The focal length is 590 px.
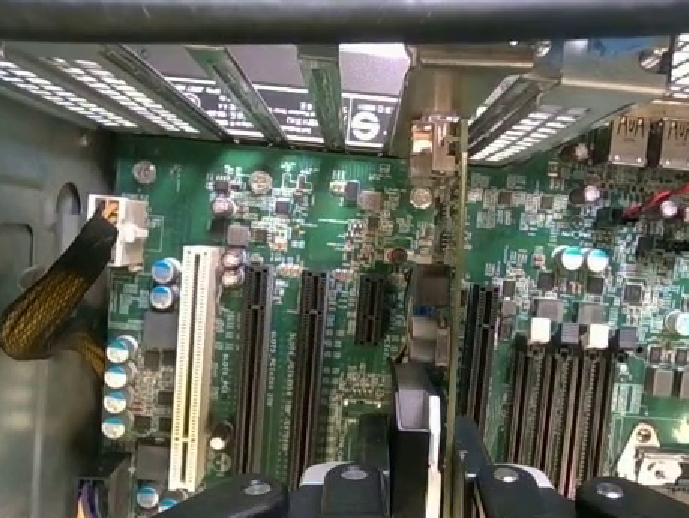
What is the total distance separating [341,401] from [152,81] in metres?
0.130

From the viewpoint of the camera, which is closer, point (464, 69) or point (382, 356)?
point (464, 69)

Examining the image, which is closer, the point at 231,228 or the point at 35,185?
the point at 35,185

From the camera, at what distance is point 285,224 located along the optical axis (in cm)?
21.8

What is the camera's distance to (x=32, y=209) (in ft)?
0.592

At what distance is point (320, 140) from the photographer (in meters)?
0.205

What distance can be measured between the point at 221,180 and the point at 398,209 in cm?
6.5

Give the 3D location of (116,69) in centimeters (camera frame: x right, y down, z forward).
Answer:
(-4.8, -4.0, 12.7)

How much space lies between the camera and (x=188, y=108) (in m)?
0.170

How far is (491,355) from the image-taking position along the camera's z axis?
0.689 feet

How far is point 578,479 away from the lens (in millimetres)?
216

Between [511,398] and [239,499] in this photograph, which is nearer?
[239,499]

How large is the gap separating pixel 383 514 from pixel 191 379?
5.03 inches

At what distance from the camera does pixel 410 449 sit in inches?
5.12

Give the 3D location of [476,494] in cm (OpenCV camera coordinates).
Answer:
(2.5, 4.5, 11.1)

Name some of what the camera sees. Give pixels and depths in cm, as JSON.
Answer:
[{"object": "motherboard", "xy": [312, 227], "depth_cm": 21.8}]

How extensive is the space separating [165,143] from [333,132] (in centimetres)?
6.9

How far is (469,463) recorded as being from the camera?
120 millimetres
